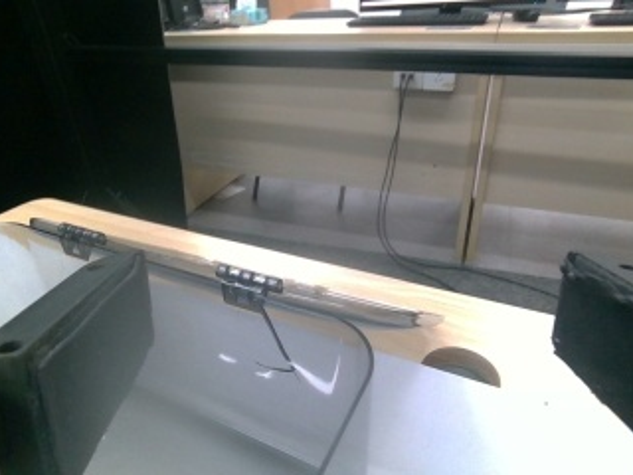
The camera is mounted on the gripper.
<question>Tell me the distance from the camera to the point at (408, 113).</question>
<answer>50.1 inches</answer>
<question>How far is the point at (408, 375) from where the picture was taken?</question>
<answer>10.1 inches</answer>
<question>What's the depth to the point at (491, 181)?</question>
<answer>51.5 inches</answer>
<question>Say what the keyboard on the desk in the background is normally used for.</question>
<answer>Typing on a computer</answer>
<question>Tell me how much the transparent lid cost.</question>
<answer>Can't tell from the photo</answer>
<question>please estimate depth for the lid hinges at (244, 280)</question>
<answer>7.2 inches</answer>
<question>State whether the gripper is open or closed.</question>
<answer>Open</answer>
